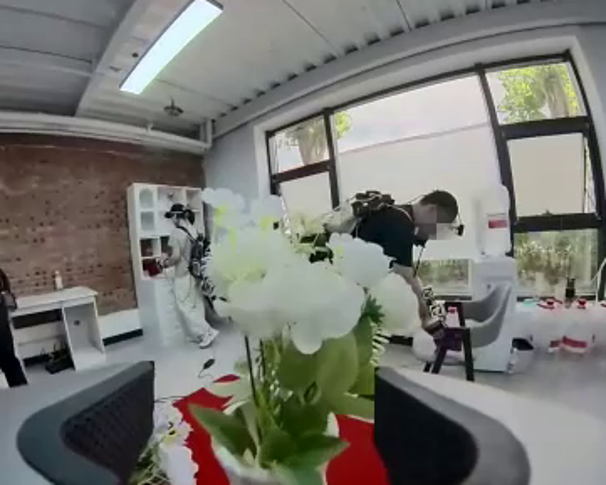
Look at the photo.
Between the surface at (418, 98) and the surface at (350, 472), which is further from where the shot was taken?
surface at (418, 98)
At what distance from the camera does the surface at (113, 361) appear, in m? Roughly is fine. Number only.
2.0
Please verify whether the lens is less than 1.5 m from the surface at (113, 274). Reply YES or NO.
NO.
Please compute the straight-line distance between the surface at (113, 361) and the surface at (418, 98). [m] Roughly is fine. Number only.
4.2
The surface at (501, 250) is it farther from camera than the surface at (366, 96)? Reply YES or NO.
NO.
